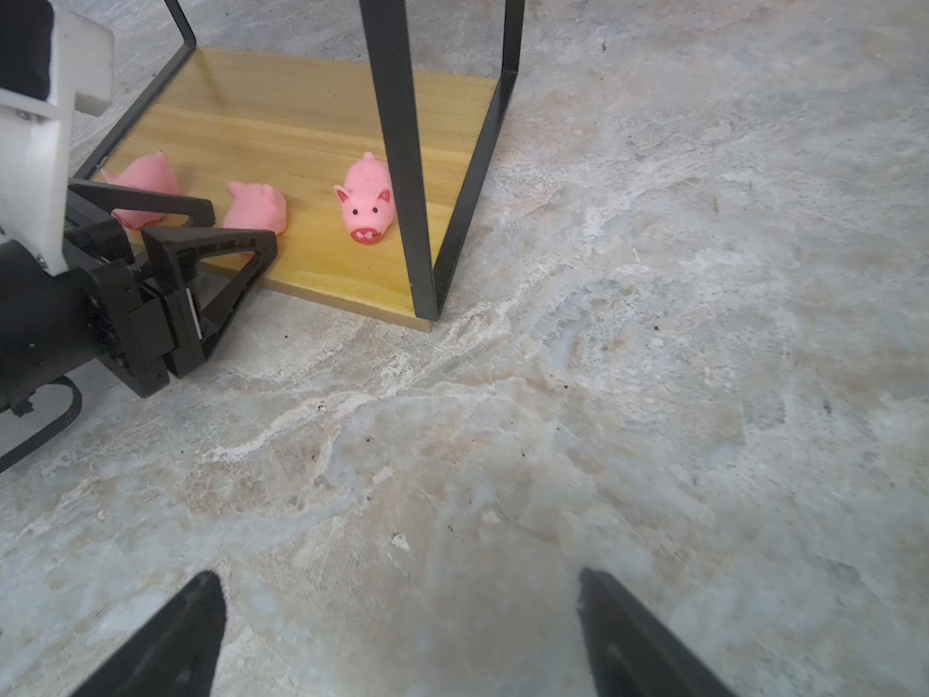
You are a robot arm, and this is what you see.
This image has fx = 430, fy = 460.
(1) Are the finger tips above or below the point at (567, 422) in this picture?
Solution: Below
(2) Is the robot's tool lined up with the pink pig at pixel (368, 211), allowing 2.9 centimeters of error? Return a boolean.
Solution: False
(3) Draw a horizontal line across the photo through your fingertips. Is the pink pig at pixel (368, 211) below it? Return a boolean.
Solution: False
